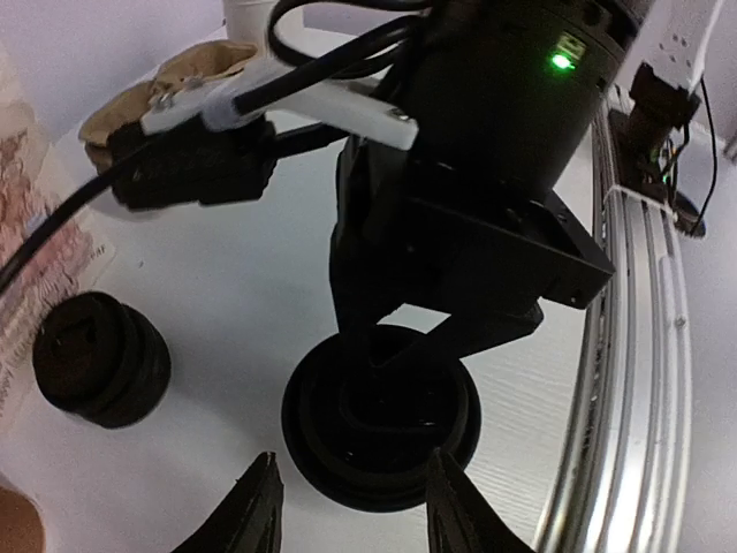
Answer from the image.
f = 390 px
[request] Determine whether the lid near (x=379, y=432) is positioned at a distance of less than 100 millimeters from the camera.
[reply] no
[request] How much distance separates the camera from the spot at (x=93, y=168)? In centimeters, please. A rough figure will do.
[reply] Roughly 41 centimeters from the viewpoint.
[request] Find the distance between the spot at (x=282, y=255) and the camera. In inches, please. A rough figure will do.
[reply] I'd estimate 13 inches.
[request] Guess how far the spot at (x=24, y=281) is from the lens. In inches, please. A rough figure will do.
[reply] 9 inches.
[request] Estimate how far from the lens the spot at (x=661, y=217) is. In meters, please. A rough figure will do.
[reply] About 0.37 meters.
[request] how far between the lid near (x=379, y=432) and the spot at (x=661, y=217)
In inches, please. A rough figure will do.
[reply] ~17 inches
